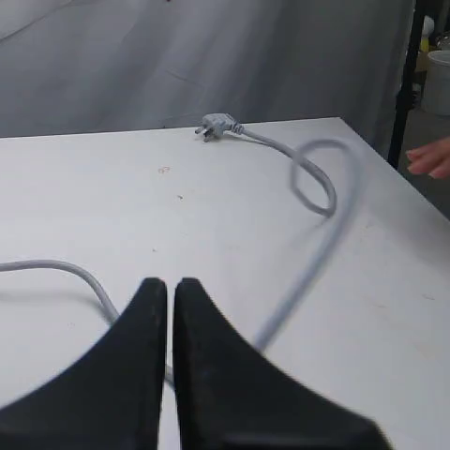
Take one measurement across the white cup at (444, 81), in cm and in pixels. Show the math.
Real size ≈ 32.5 cm
Endpoints: (440, 114), (449, 50)
Size in the image = √((449 − 440)² + (114 − 50)²) = 65 px
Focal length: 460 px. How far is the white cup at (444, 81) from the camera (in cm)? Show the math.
Distance from the camera = focal length × real size / size in the image = 460 × 32.5 / 65 = 230.0 cm
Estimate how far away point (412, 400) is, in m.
0.30
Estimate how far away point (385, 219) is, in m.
0.47
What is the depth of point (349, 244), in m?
0.44
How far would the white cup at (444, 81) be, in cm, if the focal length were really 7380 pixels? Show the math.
Distance from the camera = focal length × real size / size in the image = 7380 × 32.5 / 65 = 3690.0 cm
